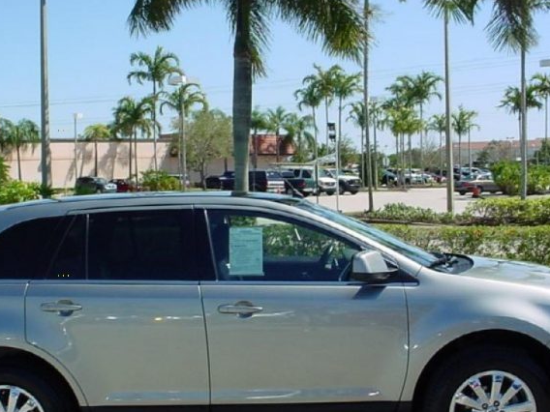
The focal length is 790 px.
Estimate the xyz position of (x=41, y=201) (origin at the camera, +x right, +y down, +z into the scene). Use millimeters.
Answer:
(-1609, -30, 5407)

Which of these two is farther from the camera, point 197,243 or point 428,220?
point 428,220

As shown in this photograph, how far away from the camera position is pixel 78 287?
4904 millimetres

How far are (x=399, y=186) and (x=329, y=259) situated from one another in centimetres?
5954

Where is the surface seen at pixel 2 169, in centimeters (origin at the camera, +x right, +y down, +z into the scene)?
(-684, -91, 1973)

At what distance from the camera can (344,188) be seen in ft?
166

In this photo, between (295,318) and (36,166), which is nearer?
(295,318)

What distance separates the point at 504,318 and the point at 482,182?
44.1m

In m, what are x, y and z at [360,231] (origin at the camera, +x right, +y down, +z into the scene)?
(0.57, 0.17, 5.27)

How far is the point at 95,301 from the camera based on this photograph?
4847mm

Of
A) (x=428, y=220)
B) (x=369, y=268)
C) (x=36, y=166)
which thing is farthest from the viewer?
(x=36, y=166)

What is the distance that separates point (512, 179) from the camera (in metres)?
44.3

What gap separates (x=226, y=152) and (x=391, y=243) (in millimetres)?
67437

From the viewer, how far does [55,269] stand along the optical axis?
4999 mm

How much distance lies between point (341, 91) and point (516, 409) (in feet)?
179

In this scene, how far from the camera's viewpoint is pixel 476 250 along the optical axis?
39.7 feet

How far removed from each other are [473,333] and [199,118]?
6779 cm

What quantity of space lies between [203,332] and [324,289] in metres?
0.79

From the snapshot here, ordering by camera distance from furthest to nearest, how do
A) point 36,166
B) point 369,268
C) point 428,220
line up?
1. point 36,166
2. point 428,220
3. point 369,268

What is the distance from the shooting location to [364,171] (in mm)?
68731

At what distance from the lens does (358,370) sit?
4837 millimetres

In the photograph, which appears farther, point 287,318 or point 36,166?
point 36,166

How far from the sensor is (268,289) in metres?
4.88
